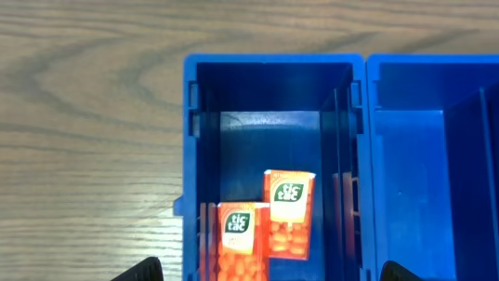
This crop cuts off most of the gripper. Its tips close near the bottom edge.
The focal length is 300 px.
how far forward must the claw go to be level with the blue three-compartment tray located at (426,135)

Something like 16.5 cm.

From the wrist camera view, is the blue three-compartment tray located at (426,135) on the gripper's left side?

No.

